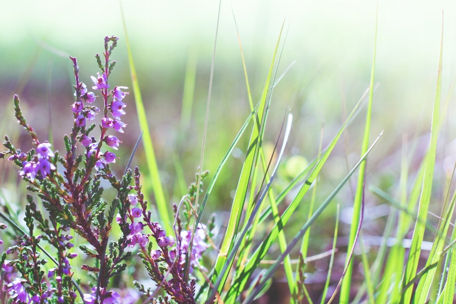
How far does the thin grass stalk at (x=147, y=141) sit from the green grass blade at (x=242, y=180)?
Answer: roughly 4.4cm
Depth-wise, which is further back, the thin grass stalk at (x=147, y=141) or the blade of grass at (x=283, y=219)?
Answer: the thin grass stalk
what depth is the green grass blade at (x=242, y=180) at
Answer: roughly 12.6cm
